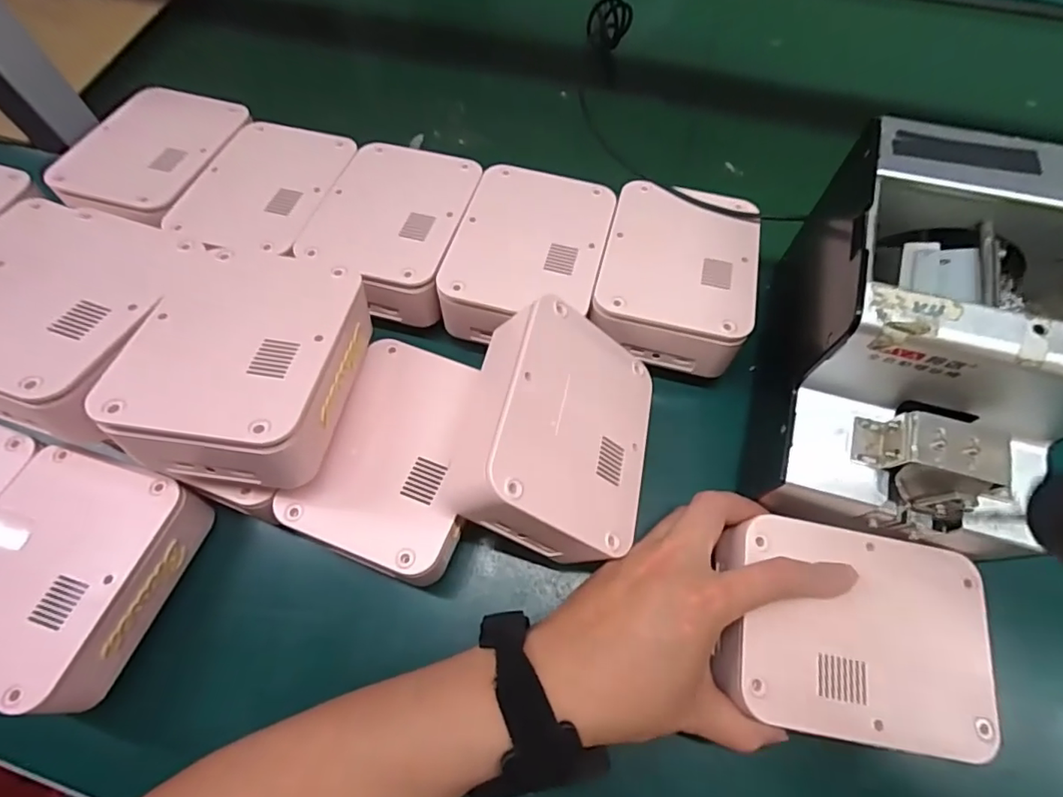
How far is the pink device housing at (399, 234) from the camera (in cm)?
39.0
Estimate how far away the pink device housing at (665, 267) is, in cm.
36.9
